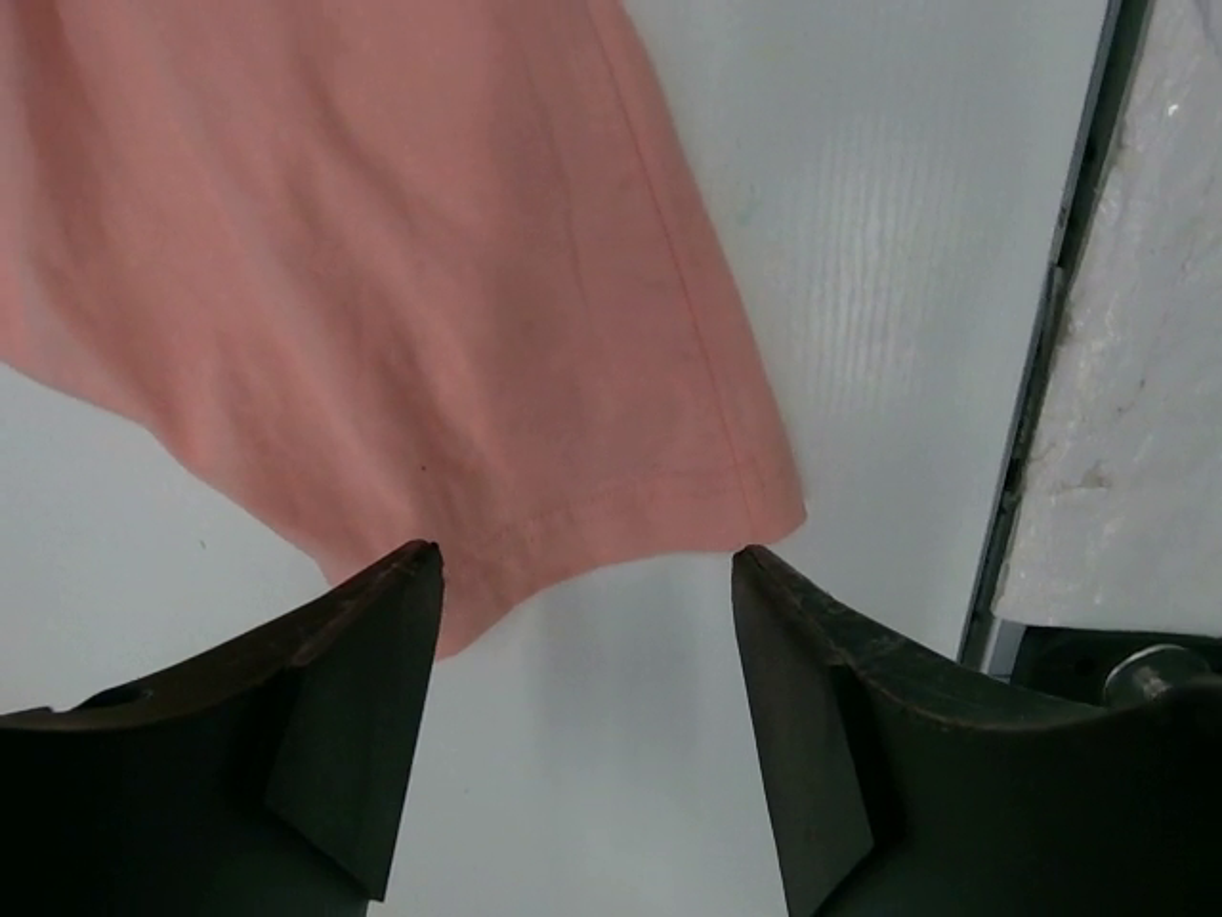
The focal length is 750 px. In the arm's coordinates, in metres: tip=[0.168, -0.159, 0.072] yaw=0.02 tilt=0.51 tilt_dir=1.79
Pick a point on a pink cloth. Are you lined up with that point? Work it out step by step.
Pink cloth: at (384, 253)
Going straight down, the gripper lands at: (619, 443)
Offset right in the image ~ -0.057 m
Offset up in the image ~ 0.052 m
Image right, in the arm's axes = (cos(yaw), sin(yaw)) = (cos(0.02), sin(0.02)) = (1.000, 0.020)
Image up, in the arm's axes = (-sin(yaw), cos(yaw)) = (-0.020, 1.000)
Move = offset right * image right + offset up * image up = -0.057 * (1.000, 0.020) + 0.052 * (-0.020, 1.000) = (-0.058, 0.051) m
Goal = tip + move = (0.168, -0.159) + (-0.058, 0.051) = (0.110, -0.108) m
Distance to move = sqrt((-0.058)**2 + 0.051**2) = 0.077 m
Lined up (within 0.02 m)? 0.077 >= 0.02, so no
